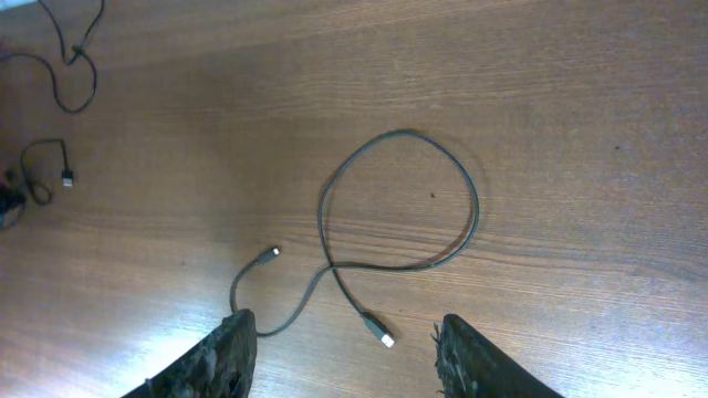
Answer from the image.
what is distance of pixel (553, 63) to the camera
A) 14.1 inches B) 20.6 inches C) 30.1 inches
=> A
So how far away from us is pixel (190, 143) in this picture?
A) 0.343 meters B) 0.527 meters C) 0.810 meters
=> B
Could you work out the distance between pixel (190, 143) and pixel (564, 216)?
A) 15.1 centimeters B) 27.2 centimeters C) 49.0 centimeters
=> C
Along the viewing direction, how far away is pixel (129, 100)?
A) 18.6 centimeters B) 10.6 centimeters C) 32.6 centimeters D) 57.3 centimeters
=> D
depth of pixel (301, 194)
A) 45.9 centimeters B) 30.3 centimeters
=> A
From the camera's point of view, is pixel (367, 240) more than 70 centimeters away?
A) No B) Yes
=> A
